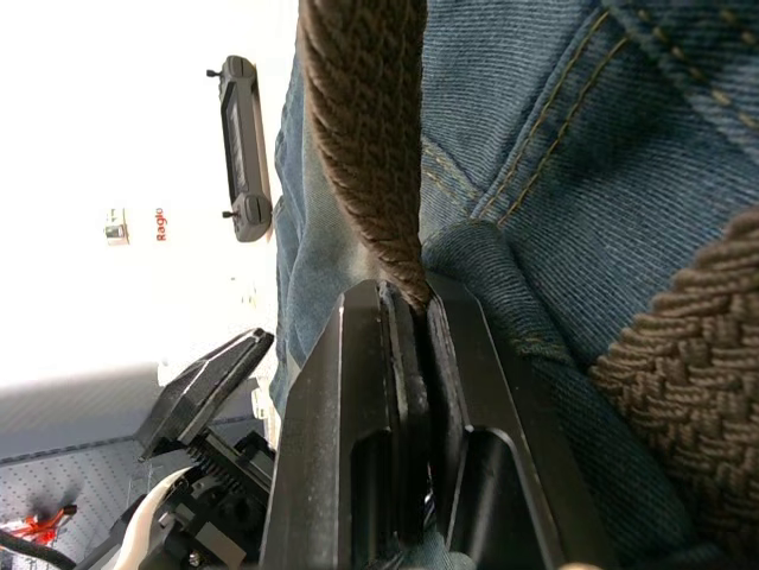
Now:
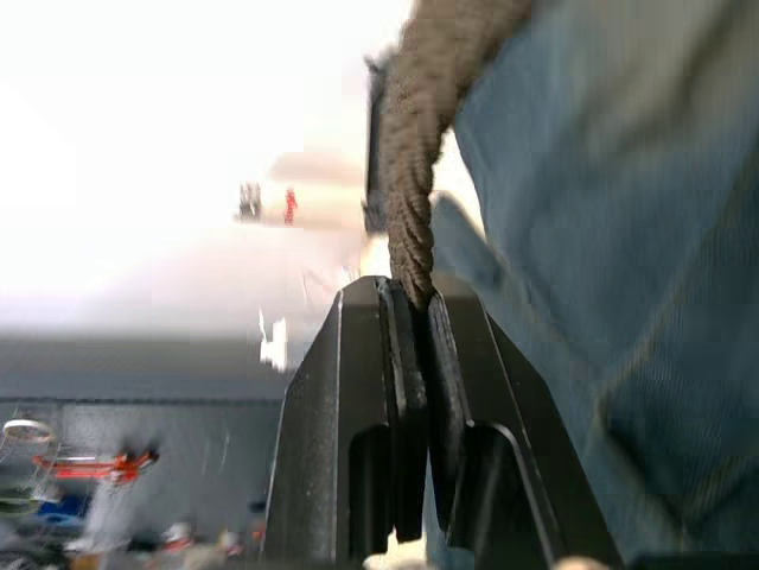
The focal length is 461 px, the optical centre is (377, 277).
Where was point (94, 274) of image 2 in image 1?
out of view
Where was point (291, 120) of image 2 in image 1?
[142, 138]
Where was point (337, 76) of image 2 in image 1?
[183, 91]
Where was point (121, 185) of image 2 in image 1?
out of view
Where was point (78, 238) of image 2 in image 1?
out of view
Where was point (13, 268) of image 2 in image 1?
out of view
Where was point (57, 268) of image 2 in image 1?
out of view
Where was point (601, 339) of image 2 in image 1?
hidden
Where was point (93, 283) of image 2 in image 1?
out of view
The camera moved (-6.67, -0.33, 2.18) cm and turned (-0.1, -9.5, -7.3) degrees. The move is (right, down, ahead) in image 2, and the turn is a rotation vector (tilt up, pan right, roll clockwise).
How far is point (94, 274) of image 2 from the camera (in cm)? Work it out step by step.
Match in image 1: out of view, so can't triangulate
Estimated depth ≈ 82.6 cm
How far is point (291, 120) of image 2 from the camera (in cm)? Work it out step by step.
Match in image 1: (142, 138)
Lens distortion: small
Corrected for the turn = (142, 138) rotated by (0.1, 9.5, 7.3) degrees = (249, 124)
Parallax in x = 249 - 291 = -42 px
Pixels from centre = 249 - 377 = -128 px
Depth = (focal length · move right - pixels from centre · move ahead) / parallax = (461 · (-6.67) - (-128) · 2.18) / (-42) = (-3074.87 - (-279.04)) / (-42) = -2795.83 / (-42) = 66.6 cm
